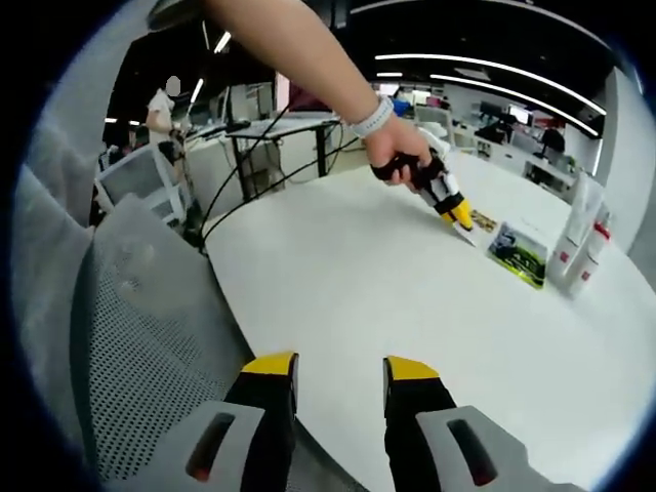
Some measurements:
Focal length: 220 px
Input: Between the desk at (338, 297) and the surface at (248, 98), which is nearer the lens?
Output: The desk at (338, 297)
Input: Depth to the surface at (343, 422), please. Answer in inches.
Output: 5.3 inches
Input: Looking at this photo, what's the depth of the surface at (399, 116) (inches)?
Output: 91.9 inches
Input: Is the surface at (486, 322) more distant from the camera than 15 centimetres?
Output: Yes
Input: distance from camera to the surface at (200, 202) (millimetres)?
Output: 1379 millimetres
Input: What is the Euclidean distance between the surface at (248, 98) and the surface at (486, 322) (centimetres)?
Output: 543.2 centimetres
